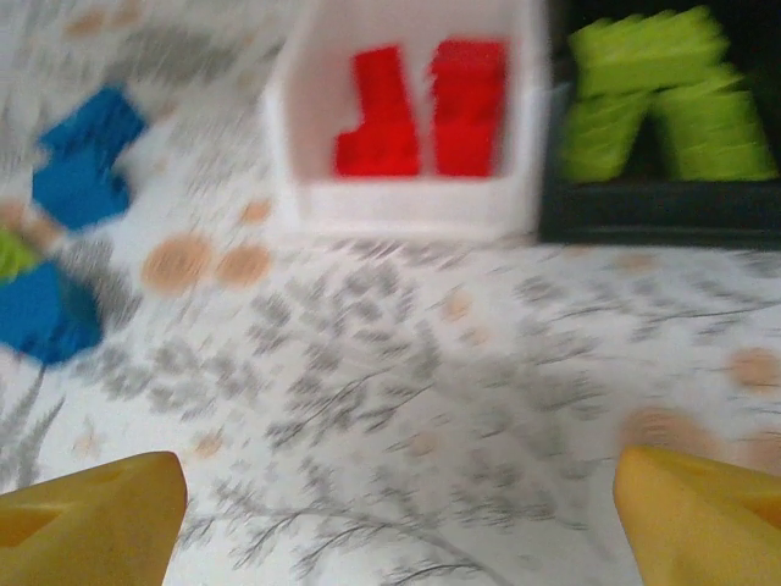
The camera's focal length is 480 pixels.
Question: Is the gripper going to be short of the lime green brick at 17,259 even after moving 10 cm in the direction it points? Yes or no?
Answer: Yes

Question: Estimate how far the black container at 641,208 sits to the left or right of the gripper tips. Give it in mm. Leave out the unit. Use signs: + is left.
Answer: -105

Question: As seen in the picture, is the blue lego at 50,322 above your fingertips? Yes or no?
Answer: Yes

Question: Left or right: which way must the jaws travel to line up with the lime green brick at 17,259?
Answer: left

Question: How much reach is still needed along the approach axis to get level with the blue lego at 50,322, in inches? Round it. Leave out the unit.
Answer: 5

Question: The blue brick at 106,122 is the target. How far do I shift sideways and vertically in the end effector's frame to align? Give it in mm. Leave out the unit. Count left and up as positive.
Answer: 190, 42

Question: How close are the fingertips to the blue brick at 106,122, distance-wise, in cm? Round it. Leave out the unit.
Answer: 33

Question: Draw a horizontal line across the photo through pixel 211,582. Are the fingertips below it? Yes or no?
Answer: No

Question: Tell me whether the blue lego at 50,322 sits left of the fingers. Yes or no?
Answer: Yes

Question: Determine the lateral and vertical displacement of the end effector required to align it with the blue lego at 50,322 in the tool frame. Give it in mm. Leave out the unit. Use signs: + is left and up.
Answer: 164, -36

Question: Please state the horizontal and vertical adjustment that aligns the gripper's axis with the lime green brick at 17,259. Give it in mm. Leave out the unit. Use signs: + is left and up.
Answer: 221, -28

